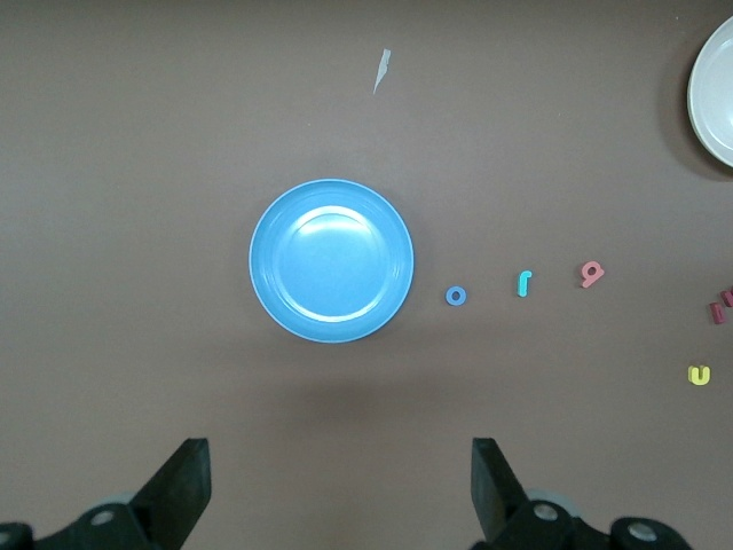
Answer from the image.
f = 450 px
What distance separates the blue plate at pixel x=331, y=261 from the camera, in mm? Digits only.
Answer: 553
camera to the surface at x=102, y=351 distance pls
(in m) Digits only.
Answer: 0.56
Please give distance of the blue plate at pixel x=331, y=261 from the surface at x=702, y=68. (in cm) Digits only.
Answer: 50
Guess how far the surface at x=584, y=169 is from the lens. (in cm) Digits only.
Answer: 55
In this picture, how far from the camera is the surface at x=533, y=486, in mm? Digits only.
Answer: 585
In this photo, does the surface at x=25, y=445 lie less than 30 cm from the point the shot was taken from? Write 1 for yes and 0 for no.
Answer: 0
